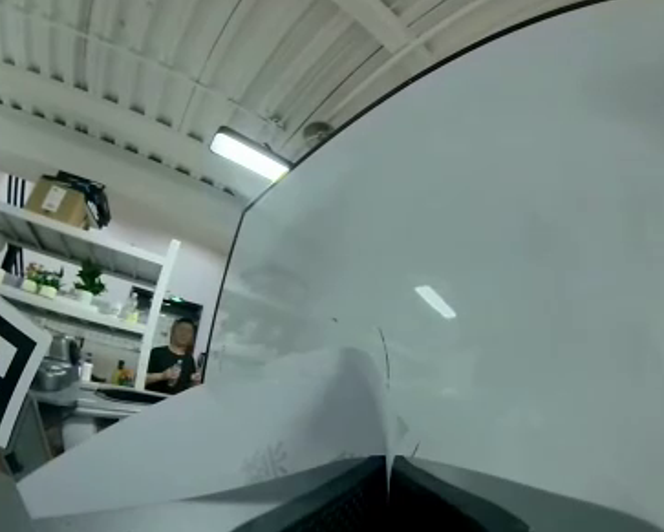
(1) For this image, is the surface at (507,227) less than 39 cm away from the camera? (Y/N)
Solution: Y
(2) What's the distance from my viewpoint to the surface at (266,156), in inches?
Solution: Approximately 65 in.
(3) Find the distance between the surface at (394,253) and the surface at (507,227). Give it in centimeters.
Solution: About 12 cm.
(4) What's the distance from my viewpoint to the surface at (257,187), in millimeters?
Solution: Looks like 2506 mm.
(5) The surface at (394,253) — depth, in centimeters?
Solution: It's about 30 cm away.
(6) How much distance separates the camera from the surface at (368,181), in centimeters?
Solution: That's 40 cm.
